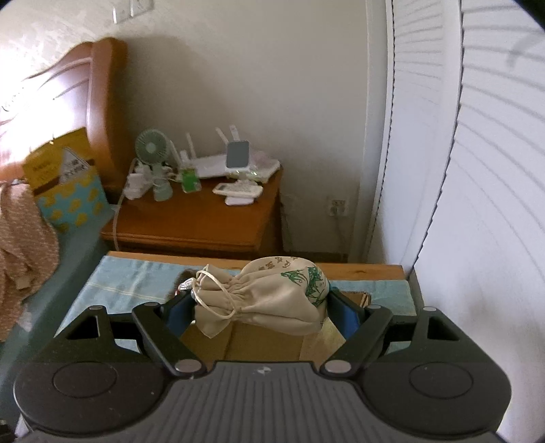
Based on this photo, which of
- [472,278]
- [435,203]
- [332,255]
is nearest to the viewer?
[472,278]

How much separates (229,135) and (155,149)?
26.7cm

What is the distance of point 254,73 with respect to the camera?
681 millimetres

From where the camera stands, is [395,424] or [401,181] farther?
[401,181]

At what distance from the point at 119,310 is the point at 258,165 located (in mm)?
576

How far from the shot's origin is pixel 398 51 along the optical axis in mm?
464

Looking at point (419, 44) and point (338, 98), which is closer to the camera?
point (419, 44)

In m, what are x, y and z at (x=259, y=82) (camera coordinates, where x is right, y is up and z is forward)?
(-0.015, 0.471, 0.698)

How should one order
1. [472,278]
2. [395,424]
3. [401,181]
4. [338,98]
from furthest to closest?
[338,98]
[401,181]
[472,278]
[395,424]

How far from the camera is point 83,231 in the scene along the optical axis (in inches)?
26.96

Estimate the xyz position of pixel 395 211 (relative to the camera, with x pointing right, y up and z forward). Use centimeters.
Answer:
(35.0, 5.9, 61.5)

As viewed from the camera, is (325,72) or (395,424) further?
(325,72)

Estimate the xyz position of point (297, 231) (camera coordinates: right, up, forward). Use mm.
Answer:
(136, 10, 1034)

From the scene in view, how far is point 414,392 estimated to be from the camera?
0.041 metres

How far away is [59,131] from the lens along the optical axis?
0.719 metres

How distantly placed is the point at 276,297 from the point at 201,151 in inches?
33.70

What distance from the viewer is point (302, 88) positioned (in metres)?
0.686

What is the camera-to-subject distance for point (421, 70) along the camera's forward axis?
0.351m

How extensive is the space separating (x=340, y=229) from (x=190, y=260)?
70.8 cm

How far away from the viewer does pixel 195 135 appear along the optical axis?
837 mm

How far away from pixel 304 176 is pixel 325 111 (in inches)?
9.65

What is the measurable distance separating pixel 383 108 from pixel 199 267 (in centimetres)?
68.4

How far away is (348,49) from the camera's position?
0.577 metres
